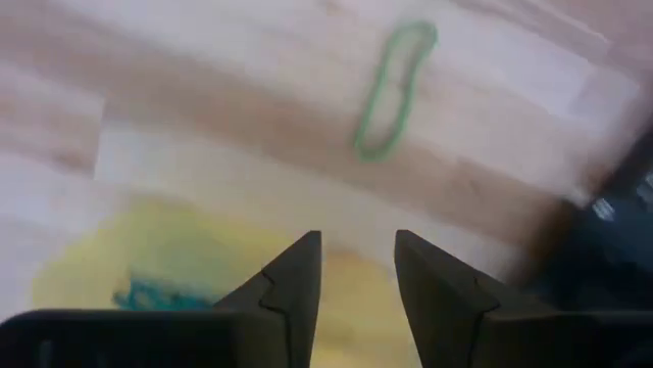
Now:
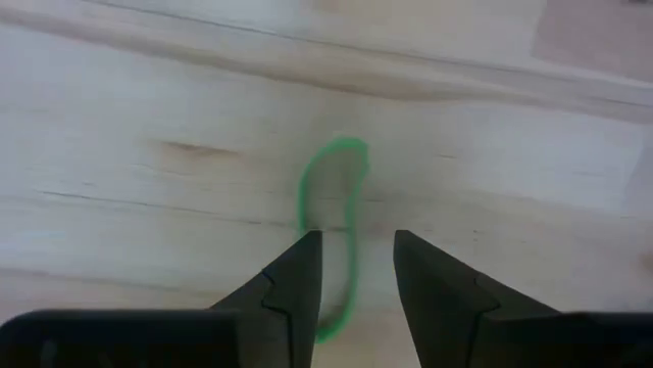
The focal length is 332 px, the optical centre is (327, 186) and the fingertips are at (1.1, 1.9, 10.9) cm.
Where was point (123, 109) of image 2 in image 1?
out of view
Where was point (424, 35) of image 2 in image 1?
out of view
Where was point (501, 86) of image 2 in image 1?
[523, 13]
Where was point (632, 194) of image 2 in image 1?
[577, 108]
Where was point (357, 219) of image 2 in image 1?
[415, 82]
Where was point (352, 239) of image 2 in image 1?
[407, 94]
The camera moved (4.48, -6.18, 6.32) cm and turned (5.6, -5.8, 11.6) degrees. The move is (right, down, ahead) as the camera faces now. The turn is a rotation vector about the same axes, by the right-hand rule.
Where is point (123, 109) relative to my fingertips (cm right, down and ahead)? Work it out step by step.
In image 1: out of view, so can't triangulate
Depth ≈ 10.2 cm
Right of the camera = (x - centre x) × depth / focal length = (123 - 327) × 10.2 / 332 = -6.3 cm
Down from the camera = (y - centre y) × depth / focal length = (109 - 186) × 10.2 / 332 = -2.4 cm
Offset = (right, down, depth) - fingertips = (-6.3, -2.4, 10.2) - (1.1, 1.9, 10.9) = (-7.4, -4.3, -0.7) cm
Between the fingers? no
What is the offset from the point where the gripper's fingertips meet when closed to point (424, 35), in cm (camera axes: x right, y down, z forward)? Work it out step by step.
In image 1: out of view, so can't triangulate
Depth ≈ 10.1 cm
Right of the camera = (x - centre x) × depth / focal length = (424 - 327) × 10.1 / 332 = 3.0 cm
Down from the camera = (y - centre y) × depth / focal length = (35 - 186) × 10.1 / 332 = -4.6 cm
Offset = (right, down, depth) - fingertips = (3.0, -4.6, 10.1) - (1.1, 1.9, 10.9) = (1.9, -6.5, -0.8) cm
Between the fingers? no
